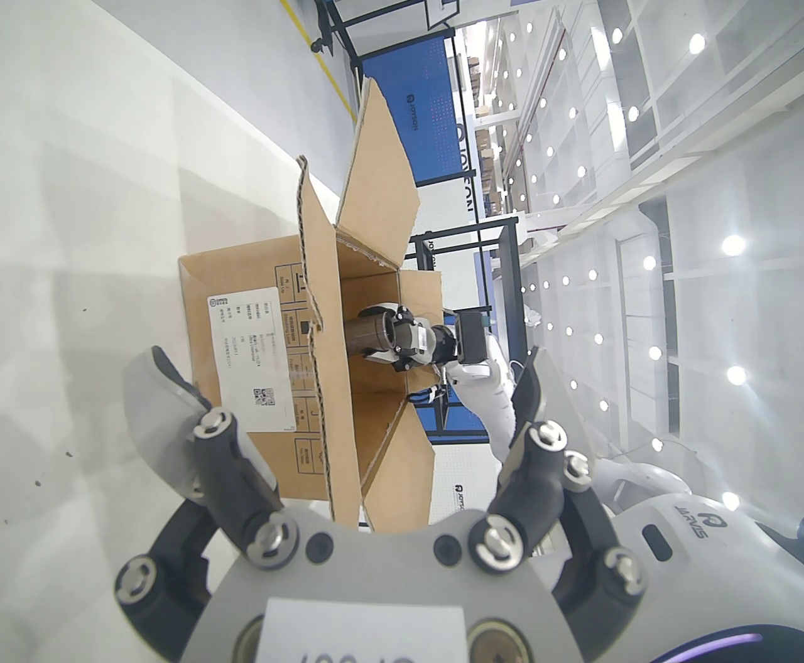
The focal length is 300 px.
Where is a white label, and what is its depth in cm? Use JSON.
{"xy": [249, 351], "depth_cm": 26.6}
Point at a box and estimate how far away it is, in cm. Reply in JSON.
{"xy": [266, 309], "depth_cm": 25.7}
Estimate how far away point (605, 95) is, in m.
3.521
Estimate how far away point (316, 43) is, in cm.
214.4
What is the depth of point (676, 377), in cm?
391.4
